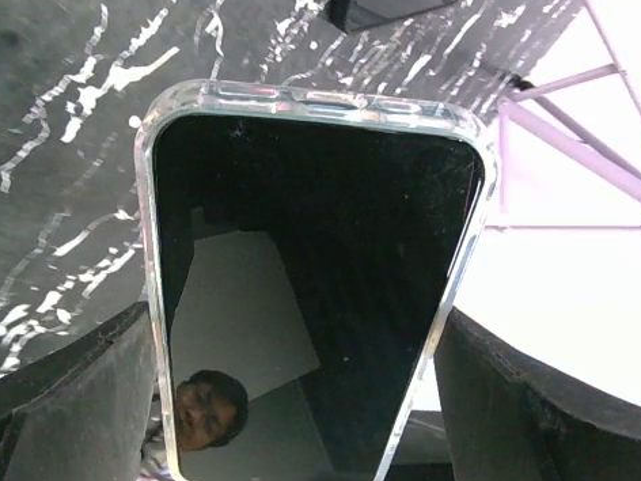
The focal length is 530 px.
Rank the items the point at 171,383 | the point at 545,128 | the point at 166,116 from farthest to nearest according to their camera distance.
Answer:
1. the point at 545,128
2. the point at 171,383
3. the point at 166,116

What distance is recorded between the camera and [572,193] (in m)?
0.61

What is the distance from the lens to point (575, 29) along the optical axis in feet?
2.76

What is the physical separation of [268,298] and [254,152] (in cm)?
4.0

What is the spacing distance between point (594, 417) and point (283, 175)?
0.07 m

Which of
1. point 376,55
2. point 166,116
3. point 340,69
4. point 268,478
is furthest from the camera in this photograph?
point 376,55

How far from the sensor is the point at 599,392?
0.283ft

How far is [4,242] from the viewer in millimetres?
232

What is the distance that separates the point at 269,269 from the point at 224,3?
0.17 metres

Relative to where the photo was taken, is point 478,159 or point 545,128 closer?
point 478,159

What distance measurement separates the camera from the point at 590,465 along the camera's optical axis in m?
0.07

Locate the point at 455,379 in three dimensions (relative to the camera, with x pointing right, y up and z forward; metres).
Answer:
(0.031, -0.032, 0.123)

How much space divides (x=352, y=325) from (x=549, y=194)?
0.54 m

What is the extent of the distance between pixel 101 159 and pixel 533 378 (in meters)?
0.22

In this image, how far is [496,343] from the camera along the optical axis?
0.11 metres

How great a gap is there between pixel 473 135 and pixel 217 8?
0.18 metres

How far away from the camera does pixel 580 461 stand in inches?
2.70

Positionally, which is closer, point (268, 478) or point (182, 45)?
point (268, 478)

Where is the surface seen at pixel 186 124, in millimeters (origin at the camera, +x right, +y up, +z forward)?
(-26, 23, 104)

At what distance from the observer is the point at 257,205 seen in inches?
4.54

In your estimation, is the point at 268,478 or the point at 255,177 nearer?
the point at 255,177

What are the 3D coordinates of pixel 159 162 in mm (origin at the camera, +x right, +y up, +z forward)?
(-33, 16, 108)

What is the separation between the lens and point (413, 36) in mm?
418
